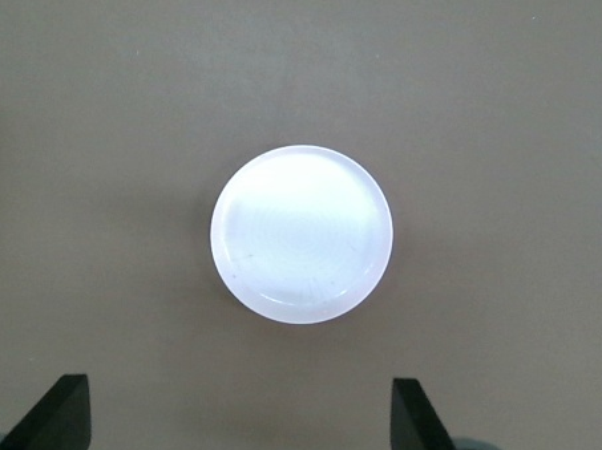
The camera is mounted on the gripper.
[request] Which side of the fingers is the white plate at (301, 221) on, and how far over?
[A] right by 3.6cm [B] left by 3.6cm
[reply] A
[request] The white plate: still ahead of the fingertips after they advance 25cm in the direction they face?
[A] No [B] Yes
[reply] B
